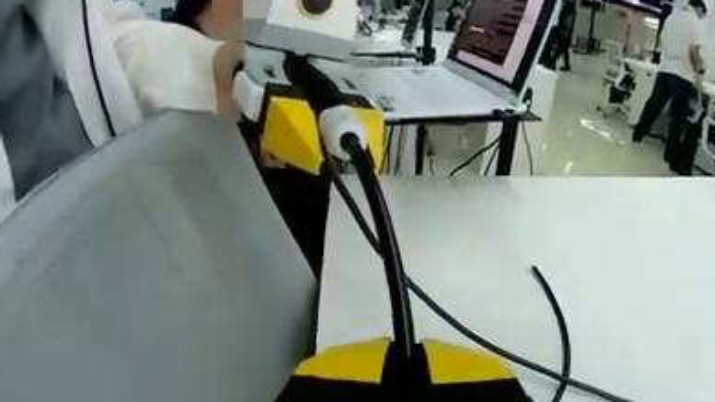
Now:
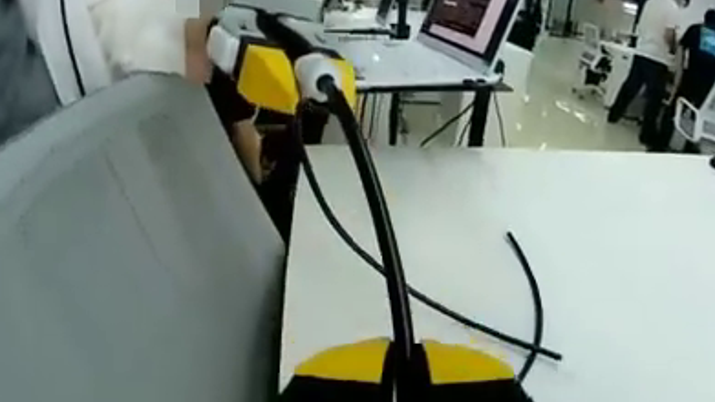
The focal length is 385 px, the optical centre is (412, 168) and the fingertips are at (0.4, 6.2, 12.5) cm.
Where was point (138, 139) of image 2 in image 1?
[170, 179]
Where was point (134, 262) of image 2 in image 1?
[169, 301]
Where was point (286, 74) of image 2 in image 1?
[310, 130]
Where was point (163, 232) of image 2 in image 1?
[197, 272]
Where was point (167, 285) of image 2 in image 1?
[201, 323]
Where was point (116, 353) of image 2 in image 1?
[150, 389]
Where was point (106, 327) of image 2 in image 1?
[142, 365]
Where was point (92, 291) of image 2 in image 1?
[127, 331]
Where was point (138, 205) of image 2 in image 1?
[172, 245]
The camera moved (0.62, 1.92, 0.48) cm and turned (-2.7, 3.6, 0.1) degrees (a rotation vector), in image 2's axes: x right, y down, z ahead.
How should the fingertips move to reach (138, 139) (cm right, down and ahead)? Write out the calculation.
Same point in image 1: (170, 179)
Lens distortion: too large to triangulate
Estimated depth ≈ 24.7 cm
Right of the camera ≈ -21.6 cm
Down from the camera ≈ -2.3 cm
Offset = (right, down, depth) - fingertips = (-21.6, -2.3, 24.7) - (0.4, 6.2, 12.5) = (-22.0, -8.5, 12.2) cm
Between the fingers? no
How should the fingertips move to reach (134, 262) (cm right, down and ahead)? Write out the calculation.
Same point in image 1: (169, 301)
Lens distortion: too large to triangulate
Estimated depth ≈ 21.3 cm
Right of the camera ≈ -19.5 cm
Down from the camera ≈ 6.6 cm
Offset = (right, down, depth) - fingertips = (-19.5, 6.6, 21.3) - (0.4, 6.2, 12.5) = (-19.9, 0.4, 8.8) cm
Between the fingers? no
